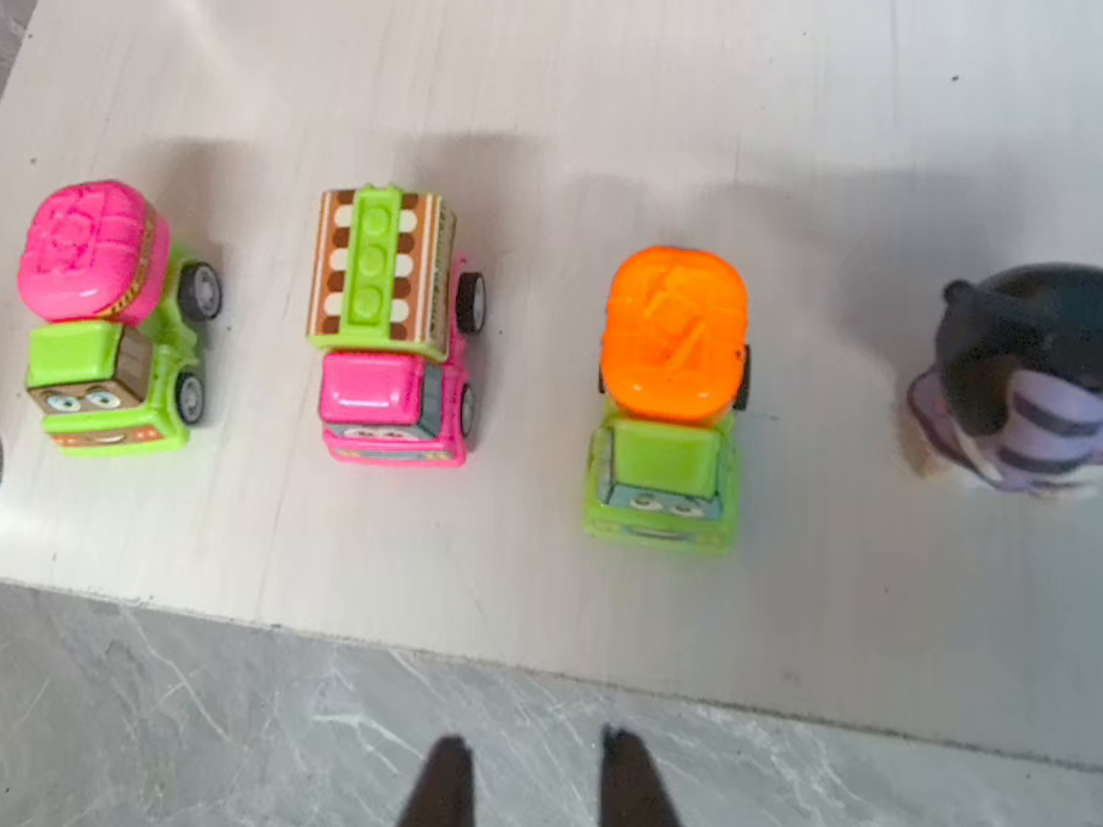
the pink-top truck seen at (106, 326) physical width ... 4 cm.
camera-to-striped truck seen at (395, 332) distance ... 15 cm.
lens-to-pink-top truck seen at (106, 326) distance ... 16 cm.
estimated depth of the orange-top truck seen at (668, 393) ... 14 cm.
the low board seen at (782, 49) camera range ... 20 cm.
